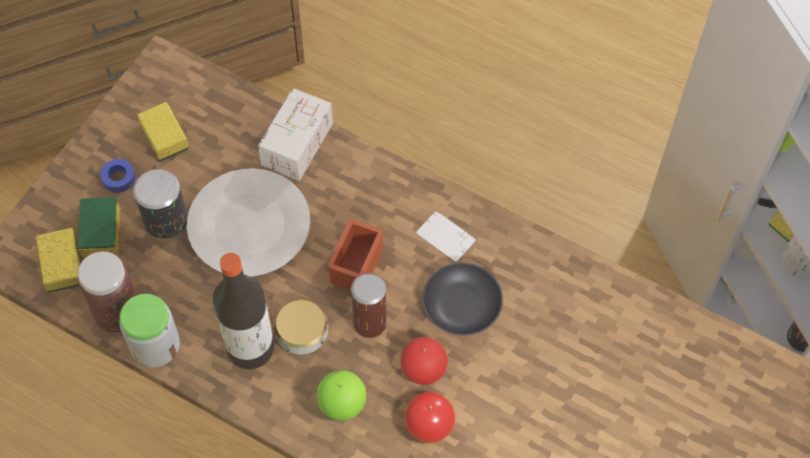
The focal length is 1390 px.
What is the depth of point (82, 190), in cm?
235.7
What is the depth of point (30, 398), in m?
3.131
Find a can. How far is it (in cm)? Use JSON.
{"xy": [160, 203], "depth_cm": 222.0}
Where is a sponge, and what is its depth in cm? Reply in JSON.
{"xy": [162, 132], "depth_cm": 237.1}
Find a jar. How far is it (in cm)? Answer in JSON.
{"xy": [149, 330], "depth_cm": 210.8}
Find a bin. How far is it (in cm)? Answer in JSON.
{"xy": [355, 253], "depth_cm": 229.9}
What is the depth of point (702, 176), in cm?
293.5
